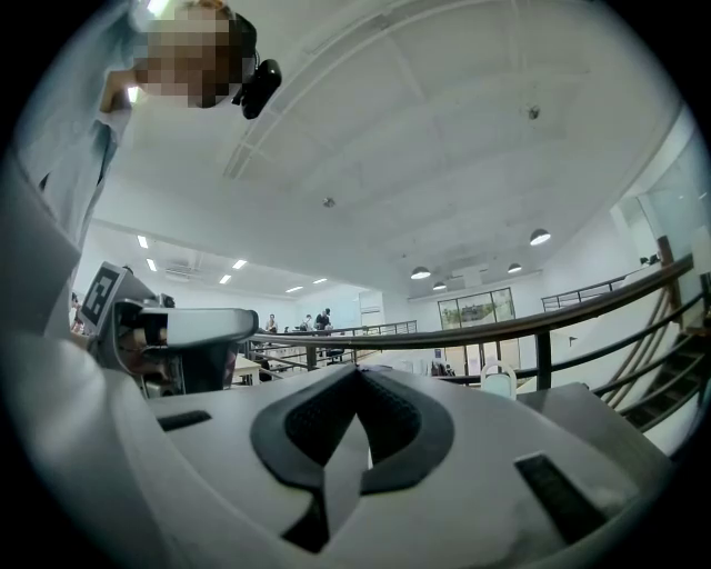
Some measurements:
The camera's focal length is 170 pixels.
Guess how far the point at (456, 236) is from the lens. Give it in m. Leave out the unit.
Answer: 4.859
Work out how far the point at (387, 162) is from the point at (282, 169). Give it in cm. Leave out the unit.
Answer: 184.4
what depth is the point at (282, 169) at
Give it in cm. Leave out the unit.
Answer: 247.9
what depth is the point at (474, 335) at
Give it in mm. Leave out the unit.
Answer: 630
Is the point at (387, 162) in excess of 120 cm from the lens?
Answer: Yep
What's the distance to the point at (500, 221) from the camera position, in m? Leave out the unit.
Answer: 3.981
